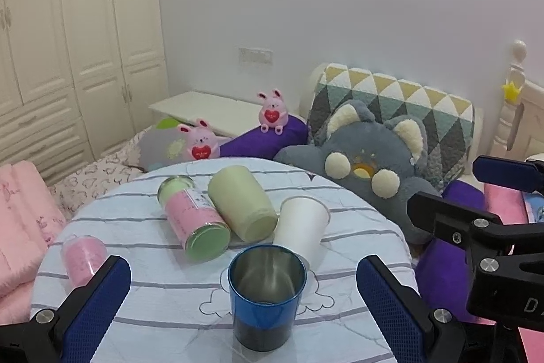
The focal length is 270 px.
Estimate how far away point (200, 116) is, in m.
1.494
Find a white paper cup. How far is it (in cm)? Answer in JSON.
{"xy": [303, 222], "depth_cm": 33.4}
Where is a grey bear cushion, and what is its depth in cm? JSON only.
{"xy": [376, 160], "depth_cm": 80.8}
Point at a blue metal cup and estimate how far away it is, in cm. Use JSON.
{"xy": [266, 276], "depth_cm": 23.8}
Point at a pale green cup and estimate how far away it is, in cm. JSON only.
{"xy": [236, 194], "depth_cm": 38.6}
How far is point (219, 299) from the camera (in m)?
0.309
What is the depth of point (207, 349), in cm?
25.1
